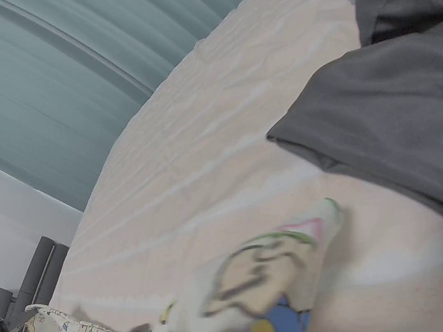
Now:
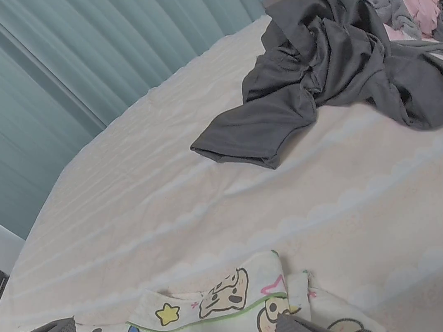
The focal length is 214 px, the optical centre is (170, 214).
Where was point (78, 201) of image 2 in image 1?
[119, 193]
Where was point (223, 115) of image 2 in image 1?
[334, 68]
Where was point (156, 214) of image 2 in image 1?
[204, 261]
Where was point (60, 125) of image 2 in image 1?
[105, 98]
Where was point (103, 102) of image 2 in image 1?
[147, 66]
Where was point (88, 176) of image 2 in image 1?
[131, 158]
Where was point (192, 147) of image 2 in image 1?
[271, 135]
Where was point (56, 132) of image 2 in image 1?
[103, 105]
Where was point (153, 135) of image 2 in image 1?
[203, 102]
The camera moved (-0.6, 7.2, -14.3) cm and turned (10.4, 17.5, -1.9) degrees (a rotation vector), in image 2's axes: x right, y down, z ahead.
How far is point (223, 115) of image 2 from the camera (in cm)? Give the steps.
Match in image 1: (334, 68)
Lens distortion: too large to triangulate
Depth by eye ≈ 27.7 cm
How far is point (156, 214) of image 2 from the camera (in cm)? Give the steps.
Match in image 1: (204, 261)
Lens distortion: small
Without the rotation = (204, 261) rotated by (-10.4, -17.5, 1.9) degrees = (136, 304)
Parallax in y = 304 - 214 = 90 px
Pixels from centre = 304 - 214 = 90 px
Depth = (focal length × move down - pixels from centre × move ahead) / parallax = (214 × 7.2 - 90 × (-14.3)) / 90 = (1540.8 - (-1287)) / 90 = 2827.8 / 90 = 31.4 cm
